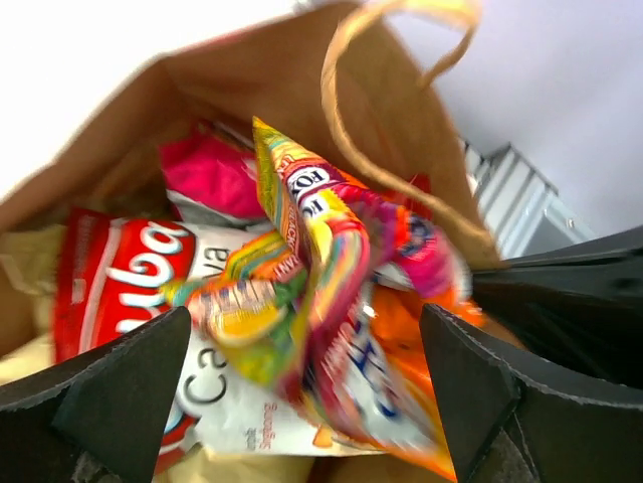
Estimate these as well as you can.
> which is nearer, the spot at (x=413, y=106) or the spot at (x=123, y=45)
spot at (x=413, y=106)
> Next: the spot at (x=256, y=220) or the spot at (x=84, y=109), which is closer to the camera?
spot at (x=256, y=220)
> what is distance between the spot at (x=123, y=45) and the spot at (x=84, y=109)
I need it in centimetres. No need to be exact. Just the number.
8
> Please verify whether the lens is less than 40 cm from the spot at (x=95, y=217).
yep
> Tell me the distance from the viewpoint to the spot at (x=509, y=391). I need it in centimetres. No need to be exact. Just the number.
8
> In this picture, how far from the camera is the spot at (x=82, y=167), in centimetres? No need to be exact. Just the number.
21
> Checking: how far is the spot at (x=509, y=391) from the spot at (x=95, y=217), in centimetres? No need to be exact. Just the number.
23
